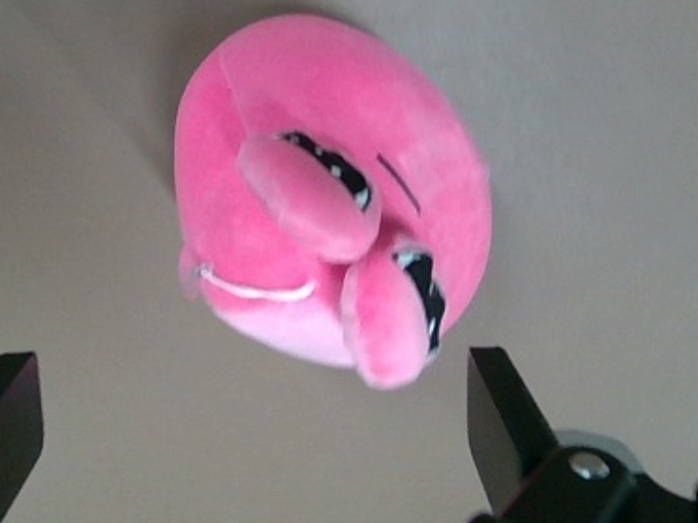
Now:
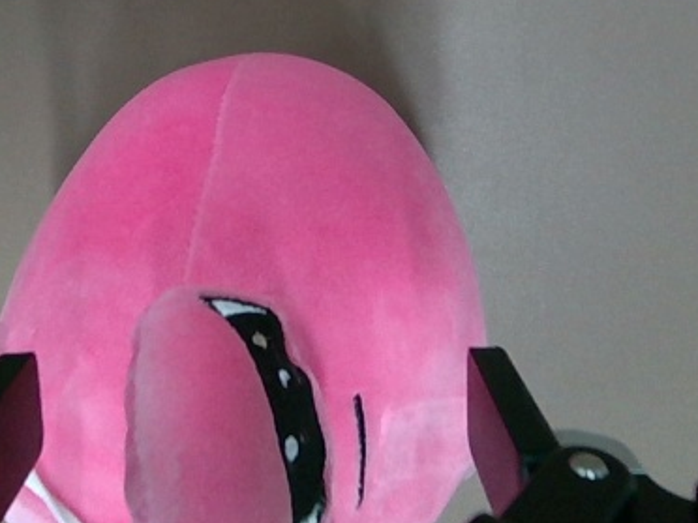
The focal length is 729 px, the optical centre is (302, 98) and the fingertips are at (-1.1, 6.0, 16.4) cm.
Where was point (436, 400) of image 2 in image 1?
[427, 138]
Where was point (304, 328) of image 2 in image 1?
[325, 135]
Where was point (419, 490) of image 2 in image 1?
[456, 191]
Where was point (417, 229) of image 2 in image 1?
[356, 60]
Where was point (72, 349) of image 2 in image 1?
[227, 222]
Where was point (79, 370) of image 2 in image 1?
[236, 227]
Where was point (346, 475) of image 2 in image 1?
[396, 197]
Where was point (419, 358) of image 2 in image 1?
[401, 121]
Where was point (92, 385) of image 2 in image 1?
[245, 226]
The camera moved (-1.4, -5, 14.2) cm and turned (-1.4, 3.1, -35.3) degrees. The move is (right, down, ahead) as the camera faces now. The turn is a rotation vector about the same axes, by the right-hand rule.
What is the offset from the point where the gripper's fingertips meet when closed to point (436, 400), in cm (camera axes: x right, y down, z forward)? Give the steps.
Match in image 1: (427, 138)
Lens distortion: small
Corrected for the turn = (427, 138) rotated by (1.4, -3.1, 35.3) degrees = (349, 174)
Shift in y = 174 - 400 = -226 px
Pixels from centre = 174 - 98 = 76 px
Depth = (focal length * move down - pixels from centre * move ahead) / shift = (729 * (-5) - 76 * 14.2) / (-226) = (-3645 - 1079.2) / (-226) = -4724.2 / (-226) = 20.9 cm
Right of the camera = (x - centre x) * depth / focal length = (436 - 302) * 20.9 / 729 = 3.8 cm
Down from the camera = (y - centre y) * depth / focal length = (400 - 98) * 20.9 / 729 = 8.7 cm
From the fingertips = (right, down, depth) - fingertips = (3.8, 8.7, 20.9) - (-1.1, 6.0, 16.4) = (4.9, 2.7, 4.5) cm
Between the fingers? no
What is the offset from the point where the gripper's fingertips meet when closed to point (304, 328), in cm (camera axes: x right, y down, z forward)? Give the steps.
Match in image 1: (325, 135)
Lens distortion: small
Corrected for the turn = (325, 135) rotated by (1.4, -3.1, 35.3) degrees = (268, 113)
Shift in y = 113 - 328 = -215 px
Pixels from centre = 113 - 98 = 15 px
Depth = (focal length * move down - pixels from centre * move ahead) / shift = (729 * (-5) - 15 * 14.2) / (-215) = (-3645 - 213) / (-215) = -3858 / (-215) = 17.9 cm
Right of the camera = (x - centre x) * depth / focal length = (304 - 302) * 17.9 / 729 = 0.0 cm
Down from the camera = (y - centre y) * depth / focal length = (328 - 98) * 17.9 / 729 = 5.6 cm
From the fingertips = (right, down, depth) - fingertips = (0.0, 5.6, 17.9) - (-1.1, 6.0, 16.4) = (1.1, -0.4, 1.5) cm
Between the fingers? no
